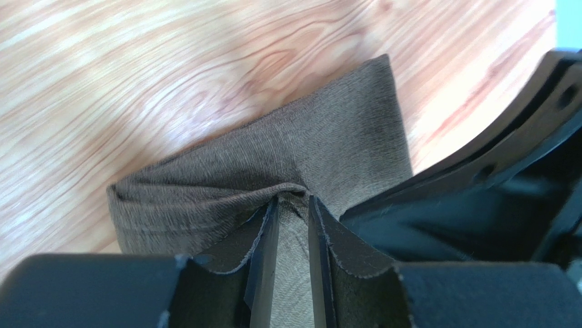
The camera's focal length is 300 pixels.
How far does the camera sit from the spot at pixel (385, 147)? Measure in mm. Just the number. 207
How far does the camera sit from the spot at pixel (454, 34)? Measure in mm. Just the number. 239
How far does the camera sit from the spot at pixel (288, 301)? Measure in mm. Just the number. 184
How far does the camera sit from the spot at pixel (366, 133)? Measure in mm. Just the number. 197
